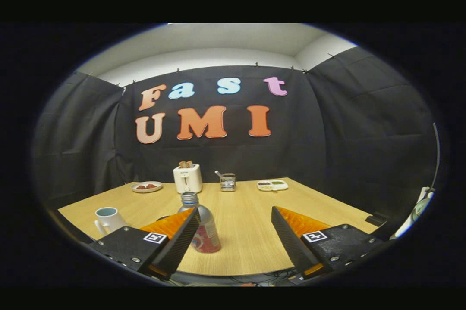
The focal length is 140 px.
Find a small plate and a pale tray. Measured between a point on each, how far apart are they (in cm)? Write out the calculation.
Small plate: pixel (146, 187), depth ≈ 79.0 cm
Pale tray: pixel (272, 185), depth ≈ 78.6 cm
Gap in the image plane ≈ 81.7 cm
Depth gap = 79.0 − 78.6 = 0.4 cm
Distance = √(gap in the image plane² + depth gap²) = √(81.7² + 0.4²) = 81.7 cm
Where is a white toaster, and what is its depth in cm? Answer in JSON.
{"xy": [188, 178], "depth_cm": 72.4}
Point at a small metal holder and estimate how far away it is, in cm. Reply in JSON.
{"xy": [228, 181], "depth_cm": 78.5}
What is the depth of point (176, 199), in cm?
65.9
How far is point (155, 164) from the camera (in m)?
1.048
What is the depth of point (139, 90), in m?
1.039
